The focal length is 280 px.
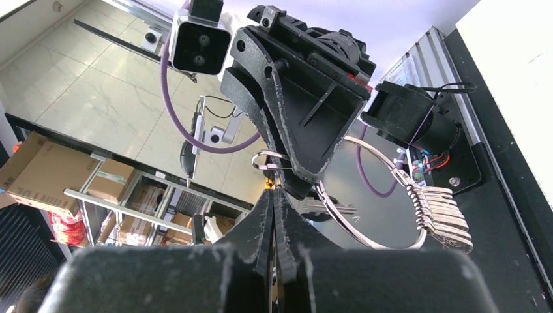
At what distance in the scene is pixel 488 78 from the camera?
0.422 metres

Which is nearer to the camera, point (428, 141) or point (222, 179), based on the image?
point (428, 141)

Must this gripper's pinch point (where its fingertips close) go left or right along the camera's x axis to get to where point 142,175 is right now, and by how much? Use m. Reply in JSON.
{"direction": "left", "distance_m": 1.150}

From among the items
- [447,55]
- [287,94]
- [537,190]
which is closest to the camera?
[287,94]

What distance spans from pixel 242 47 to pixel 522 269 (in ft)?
1.172

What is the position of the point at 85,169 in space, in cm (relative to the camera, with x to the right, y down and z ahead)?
(-153.8, 8.3, 224.4)

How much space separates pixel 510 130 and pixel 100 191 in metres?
2.522

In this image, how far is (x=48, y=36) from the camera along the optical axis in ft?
8.199

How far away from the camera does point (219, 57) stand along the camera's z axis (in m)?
0.241

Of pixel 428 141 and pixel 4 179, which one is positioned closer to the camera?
pixel 428 141

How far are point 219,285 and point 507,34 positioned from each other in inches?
22.35

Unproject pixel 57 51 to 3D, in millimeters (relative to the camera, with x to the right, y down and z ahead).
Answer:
(-1950, -952, 2477)

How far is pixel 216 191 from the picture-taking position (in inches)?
104.18

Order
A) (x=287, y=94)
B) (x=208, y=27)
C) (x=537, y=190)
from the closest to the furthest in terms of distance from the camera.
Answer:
(x=287, y=94) → (x=208, y=27) → (x=537, y=190)

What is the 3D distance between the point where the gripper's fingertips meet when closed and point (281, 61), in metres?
0.093

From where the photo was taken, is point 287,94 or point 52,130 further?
point 52,130

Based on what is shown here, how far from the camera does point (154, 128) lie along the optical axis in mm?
2505

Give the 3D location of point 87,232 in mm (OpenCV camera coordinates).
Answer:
(-1625, 632, 2393)

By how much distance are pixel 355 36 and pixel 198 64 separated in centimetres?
54.0

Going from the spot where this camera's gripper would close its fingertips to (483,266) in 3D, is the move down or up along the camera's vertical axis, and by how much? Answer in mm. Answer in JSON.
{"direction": "down", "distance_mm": 109}

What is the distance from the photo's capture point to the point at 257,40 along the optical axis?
0.190 metres

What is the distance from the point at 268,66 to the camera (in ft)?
0.602

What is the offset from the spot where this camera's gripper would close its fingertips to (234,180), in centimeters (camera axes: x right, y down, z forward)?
(-41.1, 18.9, 258.0)

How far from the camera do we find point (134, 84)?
2.587m

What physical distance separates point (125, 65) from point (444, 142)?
289.8 cm

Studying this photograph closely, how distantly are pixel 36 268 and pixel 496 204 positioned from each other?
3509 millimetres

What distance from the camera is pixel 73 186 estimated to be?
2.172 m
